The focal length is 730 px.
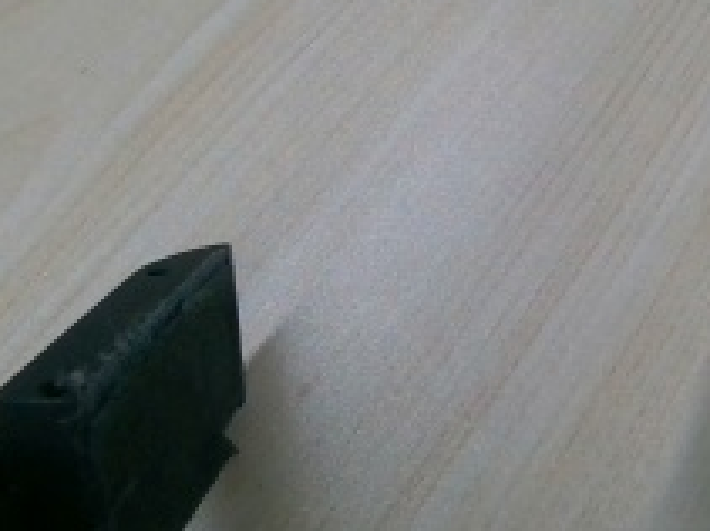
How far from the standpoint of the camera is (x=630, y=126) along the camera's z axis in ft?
0.39

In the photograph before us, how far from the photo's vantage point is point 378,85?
0.13 metres

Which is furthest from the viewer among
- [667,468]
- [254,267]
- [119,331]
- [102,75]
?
[102,75]

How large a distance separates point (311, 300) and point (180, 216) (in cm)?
2.6

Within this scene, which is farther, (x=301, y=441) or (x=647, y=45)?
(x=647, y=45)

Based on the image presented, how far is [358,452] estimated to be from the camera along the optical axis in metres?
0.10

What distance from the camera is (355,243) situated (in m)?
0.11

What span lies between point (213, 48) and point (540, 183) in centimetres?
6.4

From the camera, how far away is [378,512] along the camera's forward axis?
95 mm

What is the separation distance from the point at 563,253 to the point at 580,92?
0.107ft

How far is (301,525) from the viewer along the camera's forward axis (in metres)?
0.10

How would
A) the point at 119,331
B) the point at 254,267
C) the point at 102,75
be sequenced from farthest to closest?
1. the point at 102,75
2. the point at 254,267
3. the point at 119,331

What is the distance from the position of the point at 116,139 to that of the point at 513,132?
0.219 ft

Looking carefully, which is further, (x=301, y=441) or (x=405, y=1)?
(x=405, y=1)

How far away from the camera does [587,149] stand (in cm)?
11.7

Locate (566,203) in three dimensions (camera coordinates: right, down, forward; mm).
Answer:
(34, -10, 113)

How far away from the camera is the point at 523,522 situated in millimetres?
92

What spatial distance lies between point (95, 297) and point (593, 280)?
0.07 m

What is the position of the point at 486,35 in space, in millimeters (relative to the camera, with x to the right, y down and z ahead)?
(24, -42, 131)

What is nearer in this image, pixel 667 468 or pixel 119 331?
pixel 119 331

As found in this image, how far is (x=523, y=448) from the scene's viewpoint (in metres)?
0.10

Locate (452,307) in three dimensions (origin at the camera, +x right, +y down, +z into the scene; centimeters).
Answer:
(1.5, 0.6, 10.7)

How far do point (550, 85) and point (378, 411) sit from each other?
0.06 meters
